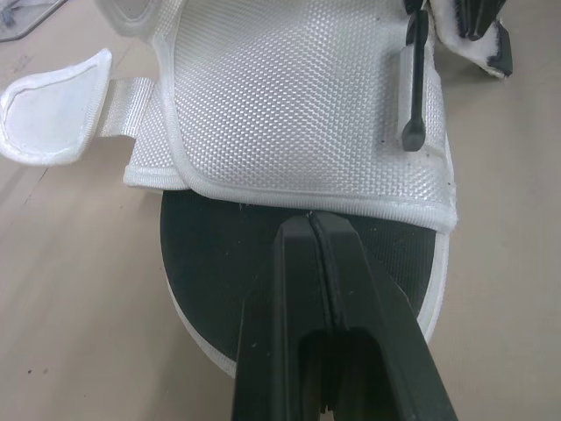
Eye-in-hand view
So how far away from us is point (544, 313) in this picture?
(1) 12.8 inches (2) 6.8 inches (3) 3.6 inches
(3)

Nearer to camera: point (465, 20), or point (162, 76)?
(1) point (465, 20) (2) point (162, 76)
(1)

Which is farther from the spot the photo was taken from, point (306, 235) or point (316, 106)?
(1) point (316, 106) (2) point (306, 235)
(1)

What distance is point (510, 206) from the camera at?
(1) 2.0 inches (2) 9.3 inches (3) 4.3 inches (4) 20.0 inches
(3)

how far between point (330, 190) and point (306, 235)
(1) 0.9 inches (2) 1.5 inches
(1)

What's the range from the camera to point (330, 190)?
(1) 2.0 inches (2) 6.2 inches (3) 3.6 inches
(3)

How far would I have to move to get from point (316, 106) to point (510, 206) in a straight line?
(1) 4.3 inches (2) 1.8 inches (3) 2.8 inches
(3)

